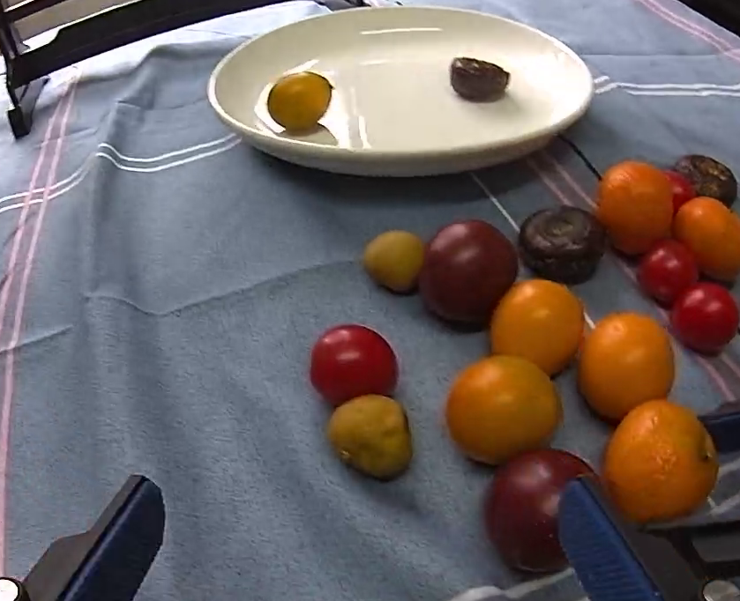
(1) Length of the straight line joining the dark wrinkled fruit @ (x=481, y=77) and the black stand @ (x=162, y=13)? Report lengths in centimetres. No need to be exact.
Solution: 33
(2) Does the dark wrinkled fruit @ (x=481, y=77) lie farther from the camera than the blue striped cloth @ (x=104, y=332)? Answer yes or no.
Solution: Yes.
(3) I'm checking: the black stand @ (x=162, y=13) further than 18 cm from the camera? Answer yes or no.
Solution: Yes.
(4) Looking at this photo, what's the depth of the small yellow fruit @ (x=300, y=100)? Report lengths in centimetres. No need to be exact.
Solution: 31
